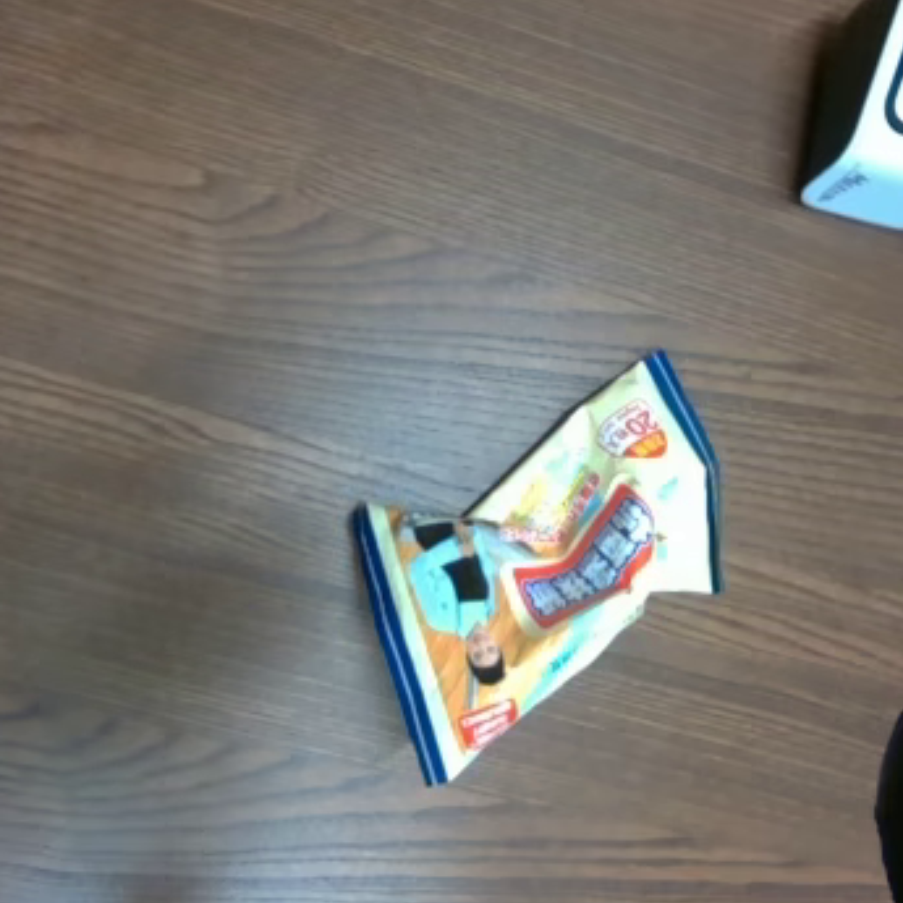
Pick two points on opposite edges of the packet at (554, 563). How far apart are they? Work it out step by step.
Actual size ≈ 19.5 cm
Endpoints: (385, 654), (716, 478)
Size in the image = √((716 - 385)² + (654 - 478)²) = 375 px
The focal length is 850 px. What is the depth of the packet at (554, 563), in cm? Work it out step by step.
Distance = focal length · actual size / size in the image = 850 · 19.5 / 375 = 44.2 cm
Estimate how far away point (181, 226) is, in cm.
44.2
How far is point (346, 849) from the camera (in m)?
0.446
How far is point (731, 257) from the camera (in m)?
0.494
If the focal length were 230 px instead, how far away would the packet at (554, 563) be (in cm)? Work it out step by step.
Distance = focal length · actual size / size in the image = 230 · 19.5 / 375 = 12.0 cm
